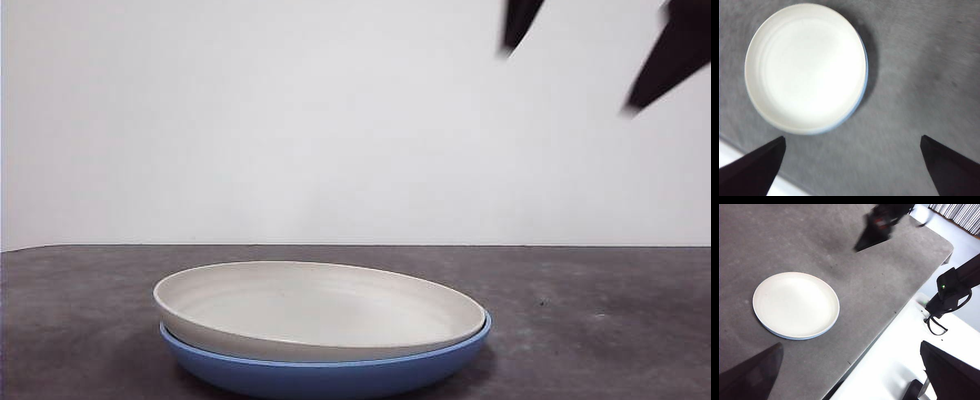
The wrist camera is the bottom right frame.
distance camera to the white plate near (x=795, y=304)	0.49 m
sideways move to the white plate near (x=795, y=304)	0.15 m to the left
